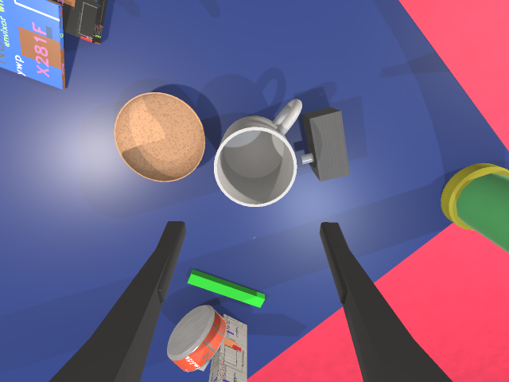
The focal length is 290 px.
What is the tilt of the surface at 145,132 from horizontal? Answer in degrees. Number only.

0

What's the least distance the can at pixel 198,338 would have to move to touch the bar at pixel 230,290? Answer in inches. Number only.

0.8

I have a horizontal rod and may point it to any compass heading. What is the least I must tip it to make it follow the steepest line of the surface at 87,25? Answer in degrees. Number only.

0

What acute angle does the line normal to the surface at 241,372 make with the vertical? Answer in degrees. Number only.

90

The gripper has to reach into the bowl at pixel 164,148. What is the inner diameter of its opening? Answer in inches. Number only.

3.9

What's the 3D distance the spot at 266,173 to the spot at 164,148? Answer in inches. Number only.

5.2

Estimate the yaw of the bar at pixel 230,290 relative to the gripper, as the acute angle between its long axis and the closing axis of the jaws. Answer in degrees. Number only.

24

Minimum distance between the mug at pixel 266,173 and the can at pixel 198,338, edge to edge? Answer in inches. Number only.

7.7

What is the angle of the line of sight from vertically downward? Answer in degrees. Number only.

21

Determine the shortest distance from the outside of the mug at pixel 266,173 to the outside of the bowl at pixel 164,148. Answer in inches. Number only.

0.7

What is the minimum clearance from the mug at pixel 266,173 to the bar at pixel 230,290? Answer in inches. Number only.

6.3

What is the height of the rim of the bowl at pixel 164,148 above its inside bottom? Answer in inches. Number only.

1.0

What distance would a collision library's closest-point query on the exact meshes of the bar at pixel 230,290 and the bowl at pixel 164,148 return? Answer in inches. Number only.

5.8

